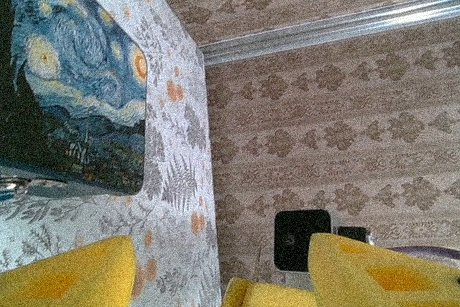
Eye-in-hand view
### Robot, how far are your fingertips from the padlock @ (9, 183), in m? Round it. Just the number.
0.14

